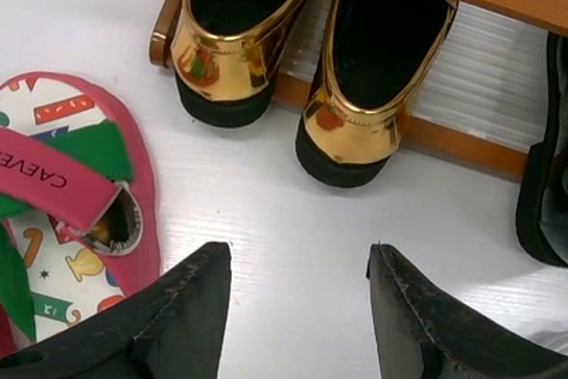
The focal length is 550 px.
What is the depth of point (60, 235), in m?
0.374
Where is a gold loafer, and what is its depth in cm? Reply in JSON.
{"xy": [387, 28], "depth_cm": 35.2}
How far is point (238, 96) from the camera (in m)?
0.364
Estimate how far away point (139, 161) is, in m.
0.397
